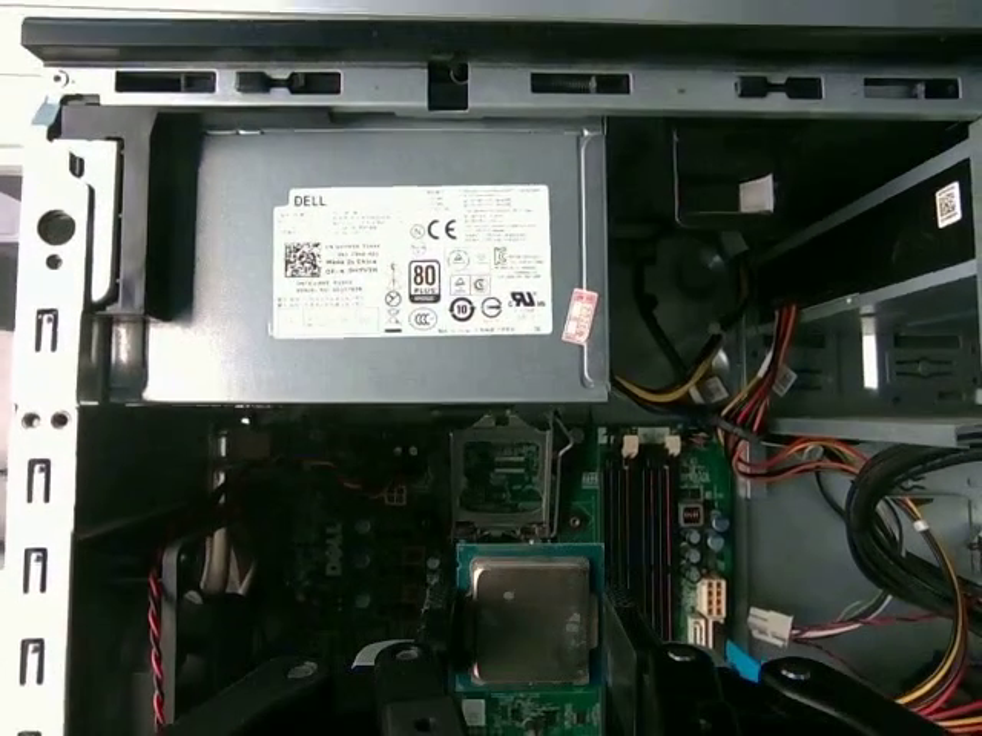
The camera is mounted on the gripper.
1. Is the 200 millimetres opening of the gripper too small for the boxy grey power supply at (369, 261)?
no
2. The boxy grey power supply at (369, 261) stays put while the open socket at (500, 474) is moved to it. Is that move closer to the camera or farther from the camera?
closer
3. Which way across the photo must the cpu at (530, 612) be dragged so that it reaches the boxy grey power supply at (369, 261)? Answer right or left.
left
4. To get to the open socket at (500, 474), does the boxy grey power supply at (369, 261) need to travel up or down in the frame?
down
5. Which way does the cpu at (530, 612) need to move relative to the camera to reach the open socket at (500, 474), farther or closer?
farther
